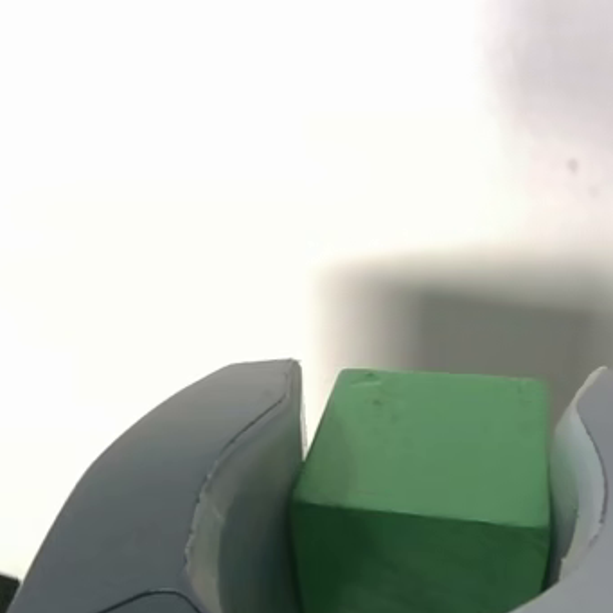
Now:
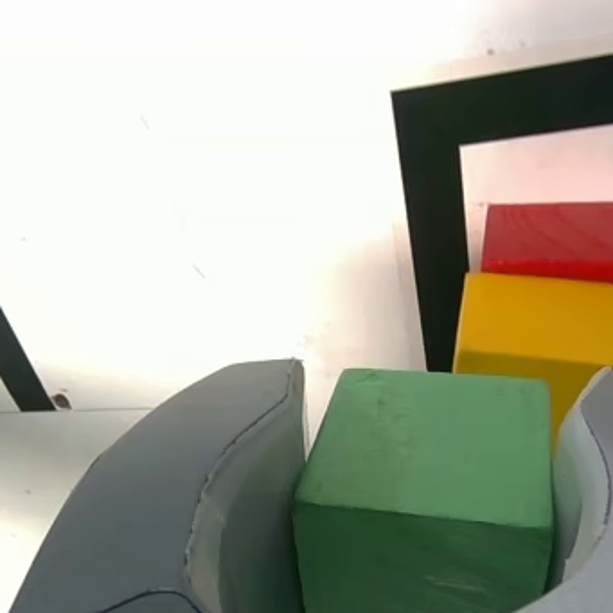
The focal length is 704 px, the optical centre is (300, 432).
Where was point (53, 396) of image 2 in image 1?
out of view
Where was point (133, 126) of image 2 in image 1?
out of view
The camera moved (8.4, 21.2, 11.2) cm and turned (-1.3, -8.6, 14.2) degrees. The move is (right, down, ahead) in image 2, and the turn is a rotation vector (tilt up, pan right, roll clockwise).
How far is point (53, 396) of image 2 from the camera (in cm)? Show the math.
In image 1: out of view, so can't triangulate
Depth ≈ 31.4 cm
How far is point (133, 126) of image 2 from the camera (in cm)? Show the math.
In image 1: out of view, so can't triangulate
Depth ≈ 22.7 cm
